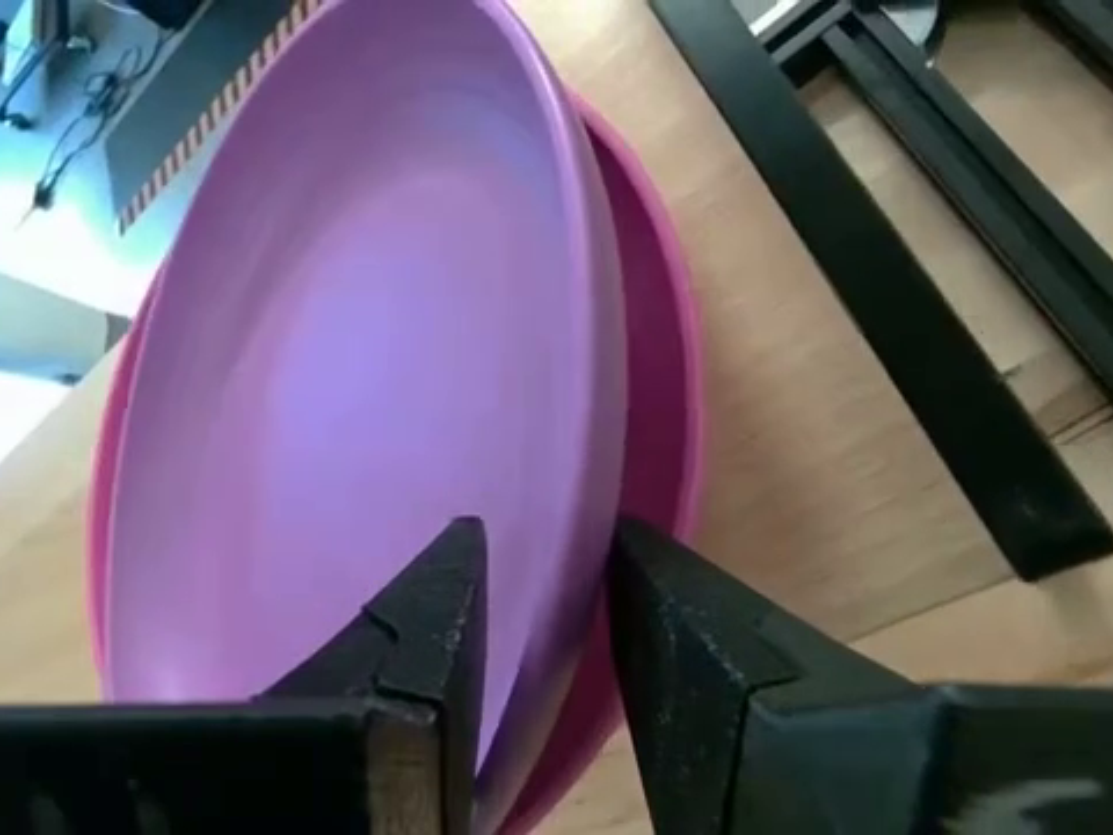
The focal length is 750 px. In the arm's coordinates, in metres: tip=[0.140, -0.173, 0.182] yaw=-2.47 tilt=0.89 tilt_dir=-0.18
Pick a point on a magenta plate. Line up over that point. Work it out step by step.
Magenta plate: at (650, 418)
Spot straight below the gripper: (628, 558)
Offset right in the image ≈ 0.007 m
Offset up in the image ≈ 0.022 m
Image right, in the arm's axes = (cos(yaw), sin(yaw)) = (cos(-2.47), sin(-2.47)) = (-0.783, -0.622)
Image up, in the arm's axes = (-sin(yaw), cos(yaw)) = (0.622, -0.783)
Move = offset right * image right + offset up * image up = 0.007 * (-0.783, -0.622) + 0.022 * (0.622, -0.783) = (0.008, -0.022) m
New position = tip + move = (0.140, -0.173) + (0.008, -0.022) = (0.148, -0.195) m
Distance to move = sqrt(0.008^2 + (-0.022)^2) = 0.023 m
Already lined up (within 0.02 m)? 0.023 >= 0.02, so no
